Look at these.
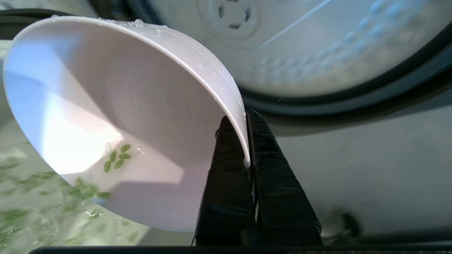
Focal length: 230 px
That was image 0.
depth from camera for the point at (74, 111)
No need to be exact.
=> Around 0.15 meters
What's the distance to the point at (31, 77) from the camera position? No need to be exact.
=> Around 0.13 meters
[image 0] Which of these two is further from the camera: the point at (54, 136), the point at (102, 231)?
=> The point at (102, 231)
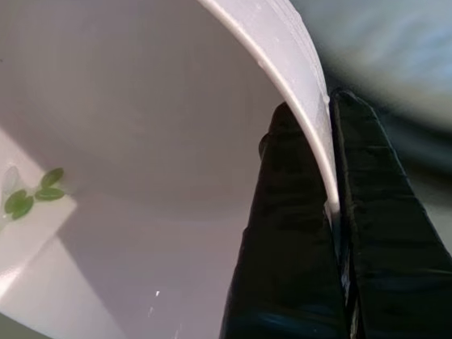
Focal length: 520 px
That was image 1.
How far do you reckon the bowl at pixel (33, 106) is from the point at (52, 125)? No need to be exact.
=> Around 0.01 meters
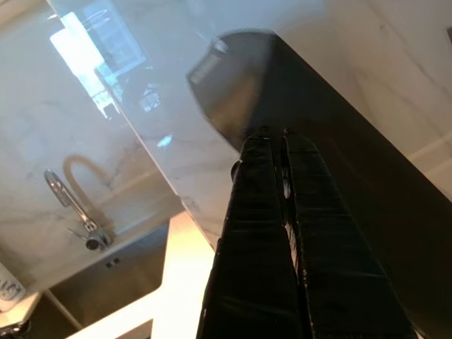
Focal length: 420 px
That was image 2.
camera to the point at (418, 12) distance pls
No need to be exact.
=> Around 0.42 meters
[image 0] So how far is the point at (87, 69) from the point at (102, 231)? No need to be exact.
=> Around 0.16 meters
